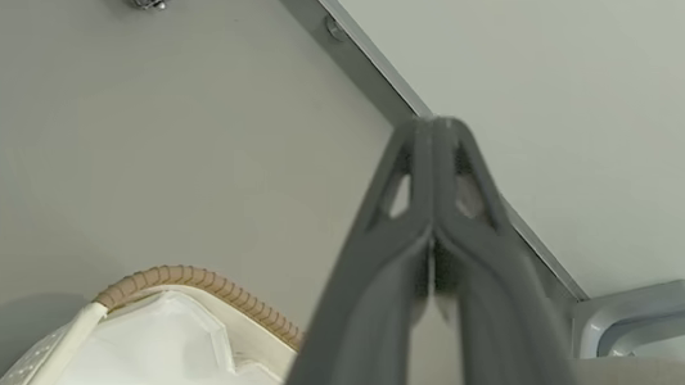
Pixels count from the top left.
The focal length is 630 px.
| distance camera to pixel <333, 123> | 76 cm. |
| Euclidean distance pixel <90, 72> to pixel <12, 162> | 11 cm. |
| range to pixel <12, 162> | 50 cm. |
| pixel <243, 347> distance from lens | 46 cm. |
| pixel <544, 100> to pixel <243, 347> dist | 44 cm. |
| depth of pixel <90, 72> | 56 cm. |
